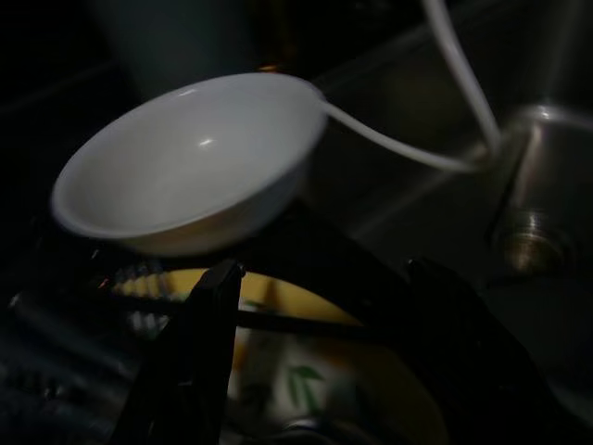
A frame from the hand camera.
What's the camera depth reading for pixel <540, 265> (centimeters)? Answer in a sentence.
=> The distance from the camera to pixel <540, 265> is 41.9 centimetres.
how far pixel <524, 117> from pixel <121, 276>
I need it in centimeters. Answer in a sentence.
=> The actual distance between pixel <524, 117> and pixel <121, 276> is close to 57.8 centimetres.
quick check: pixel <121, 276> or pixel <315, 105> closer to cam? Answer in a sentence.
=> The nearer to the camera, of pixel <121, 276> and pixel <315, 105>, is pixel <121, 276>.
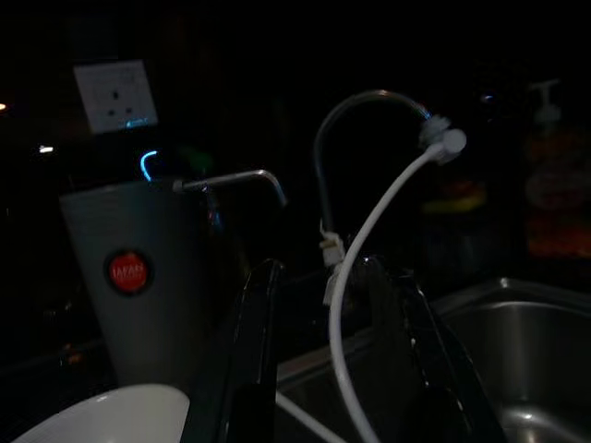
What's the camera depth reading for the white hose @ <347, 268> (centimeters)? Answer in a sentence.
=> The distance from the camera to the white hose @ <347, 268> is 40.7 centimetres.
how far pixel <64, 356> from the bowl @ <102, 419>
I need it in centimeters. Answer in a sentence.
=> The actual distance between pixel <64, 356> and the bowl @ <102, 419> is close to 17.1 centimetres.
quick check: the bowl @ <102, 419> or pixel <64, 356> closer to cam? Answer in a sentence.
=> The nearer to the camera, of the bowl @ <102, 419> and pixel <64, 356>, is the bowl @ <102, 419>.
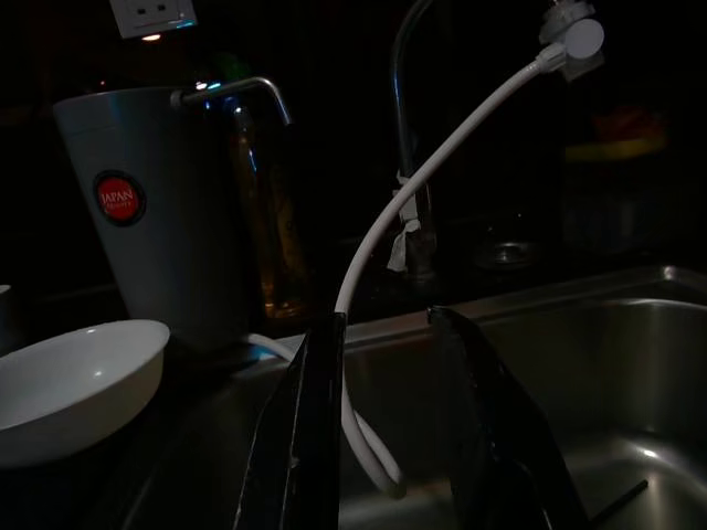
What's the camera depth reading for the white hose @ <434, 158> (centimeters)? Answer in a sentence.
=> The distance from the camera to the white hose @ <434, 158> is 36.9 centimetres.
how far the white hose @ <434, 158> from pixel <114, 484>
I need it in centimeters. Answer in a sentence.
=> The actual distance between the white hose @ <434, 158> and pixel <114, 484> is close to 32.8 centimetres.
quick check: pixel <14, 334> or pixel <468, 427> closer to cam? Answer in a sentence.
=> The nearer to the camera, of pixel <14, 334> and pixel <468, 427>, is pixel <468, 427>.
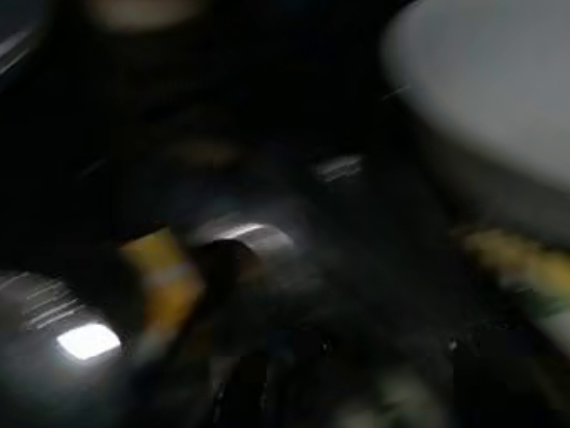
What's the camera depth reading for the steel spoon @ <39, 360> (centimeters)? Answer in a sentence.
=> The distance from the camera to the steel spoon @ <39, 360> is 14.5 centimetres.
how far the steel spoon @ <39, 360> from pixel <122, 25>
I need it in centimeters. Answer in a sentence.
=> The actual distance between the steel spoon @ <39, 360> and pixel <122, 25> is close to 22.9 centimetres.
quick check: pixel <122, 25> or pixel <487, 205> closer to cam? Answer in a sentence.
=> The nearer to the camera, of pixel <122, 25> and pixel <487, 205>, is pixel <487, 205>.
